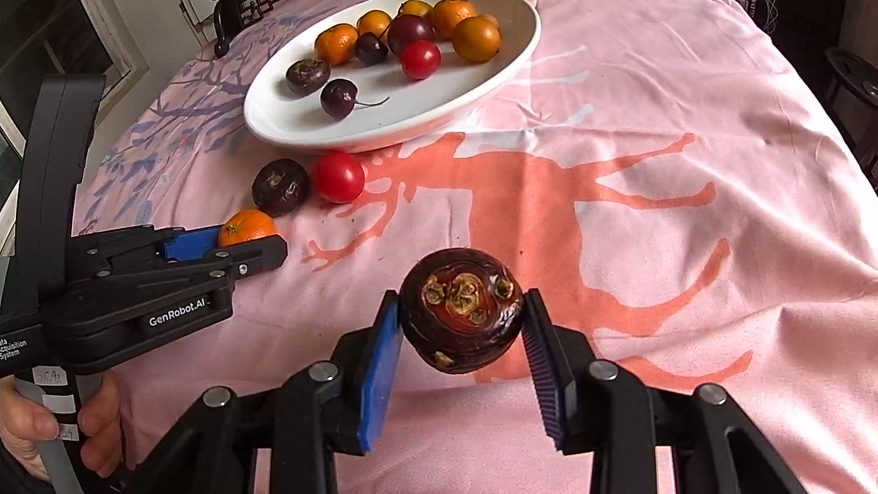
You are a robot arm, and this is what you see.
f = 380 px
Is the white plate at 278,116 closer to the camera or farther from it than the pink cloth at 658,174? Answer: farther
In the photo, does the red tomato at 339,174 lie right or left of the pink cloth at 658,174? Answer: left
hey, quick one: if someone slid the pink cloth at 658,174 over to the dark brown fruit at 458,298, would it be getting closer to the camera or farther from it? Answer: closer
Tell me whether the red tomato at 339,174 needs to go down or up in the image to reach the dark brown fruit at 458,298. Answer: down
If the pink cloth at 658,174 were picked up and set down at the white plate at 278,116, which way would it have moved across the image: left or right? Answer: left
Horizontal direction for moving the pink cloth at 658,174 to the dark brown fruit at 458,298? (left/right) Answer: left
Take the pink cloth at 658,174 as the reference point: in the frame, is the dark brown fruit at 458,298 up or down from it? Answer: down
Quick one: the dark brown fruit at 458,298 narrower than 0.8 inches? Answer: no
